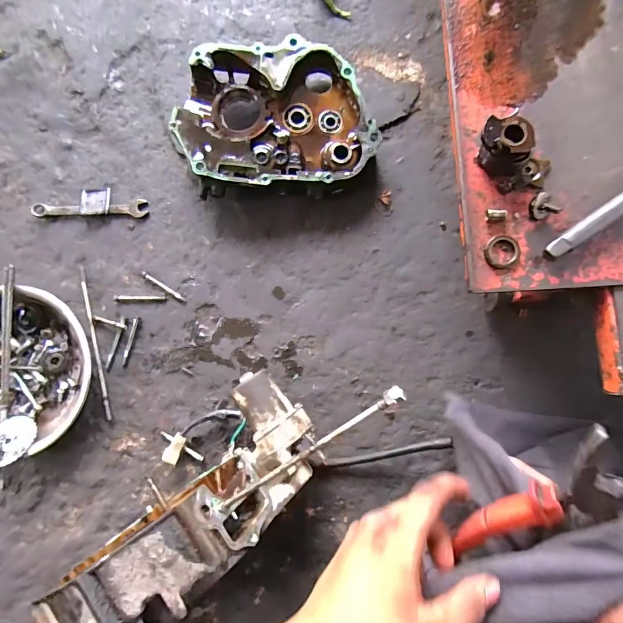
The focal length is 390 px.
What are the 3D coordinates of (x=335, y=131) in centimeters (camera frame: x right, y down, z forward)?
(3.1, -22.9, 50.1)

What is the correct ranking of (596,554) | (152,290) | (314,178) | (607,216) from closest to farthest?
1. (596,554)
2. (607,216)
3. (314,178)
4. (152,290)

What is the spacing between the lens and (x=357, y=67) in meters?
0.53

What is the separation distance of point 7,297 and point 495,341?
2.004 feet

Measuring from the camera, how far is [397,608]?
235 millimetres

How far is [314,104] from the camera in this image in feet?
1.66

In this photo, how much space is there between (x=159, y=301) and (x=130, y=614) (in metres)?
0.34

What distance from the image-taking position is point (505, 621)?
255mm

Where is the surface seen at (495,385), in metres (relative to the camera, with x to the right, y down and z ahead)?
(0.221, 0.089, 0.475)

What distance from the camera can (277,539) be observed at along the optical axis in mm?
473

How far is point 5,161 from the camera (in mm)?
564

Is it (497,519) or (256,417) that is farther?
(256,417)

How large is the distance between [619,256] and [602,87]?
5.67 inches

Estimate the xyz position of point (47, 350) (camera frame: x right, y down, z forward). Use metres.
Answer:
(-0.346, 0.051, 0.518)

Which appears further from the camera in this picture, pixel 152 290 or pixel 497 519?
pixel 152 290

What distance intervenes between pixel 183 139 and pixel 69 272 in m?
0.24

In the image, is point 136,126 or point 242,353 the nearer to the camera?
point 242,353

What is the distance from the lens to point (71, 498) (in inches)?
19.74

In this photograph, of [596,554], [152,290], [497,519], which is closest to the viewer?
[596,554]

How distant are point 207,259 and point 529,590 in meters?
0.46

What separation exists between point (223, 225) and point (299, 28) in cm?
29.3

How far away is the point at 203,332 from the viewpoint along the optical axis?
51.0cm

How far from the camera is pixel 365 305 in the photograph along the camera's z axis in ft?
1.65
